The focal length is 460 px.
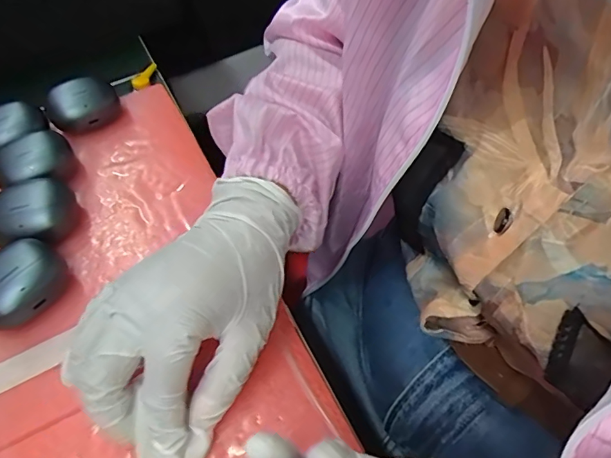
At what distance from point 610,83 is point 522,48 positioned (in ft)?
0.127

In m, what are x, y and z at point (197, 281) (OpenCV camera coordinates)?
(-0.052, 0.026, 0.225)

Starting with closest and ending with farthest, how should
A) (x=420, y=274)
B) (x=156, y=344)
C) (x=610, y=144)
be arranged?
(x=610, y=144), (x=156, y=344), (x=420, y=274)

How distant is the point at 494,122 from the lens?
19.4cm

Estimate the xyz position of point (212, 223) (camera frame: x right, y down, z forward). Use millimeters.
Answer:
(-52, -3, 258)

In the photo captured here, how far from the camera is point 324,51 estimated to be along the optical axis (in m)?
0.325

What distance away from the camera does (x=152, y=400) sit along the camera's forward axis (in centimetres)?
21.3

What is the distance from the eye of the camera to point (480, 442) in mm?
281

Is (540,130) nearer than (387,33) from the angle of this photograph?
Yes

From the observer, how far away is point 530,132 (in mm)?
188

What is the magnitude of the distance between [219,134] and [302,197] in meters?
0.095

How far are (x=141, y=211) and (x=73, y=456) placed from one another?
0.164 meters

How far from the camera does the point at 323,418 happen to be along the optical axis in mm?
243

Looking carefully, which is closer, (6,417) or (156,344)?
(156,344)

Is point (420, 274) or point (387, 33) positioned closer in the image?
point (387, 33)

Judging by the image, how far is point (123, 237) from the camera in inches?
12.60

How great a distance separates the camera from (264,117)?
27.3cm

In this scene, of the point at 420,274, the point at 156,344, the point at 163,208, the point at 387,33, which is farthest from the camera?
the point at 163,208

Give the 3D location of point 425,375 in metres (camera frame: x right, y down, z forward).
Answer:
(0.078, 0.095, 0.301)

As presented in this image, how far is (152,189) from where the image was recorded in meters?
0.348

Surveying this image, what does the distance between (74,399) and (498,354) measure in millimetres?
238

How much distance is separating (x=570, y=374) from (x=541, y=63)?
12.0cm

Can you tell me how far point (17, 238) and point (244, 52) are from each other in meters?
0.807
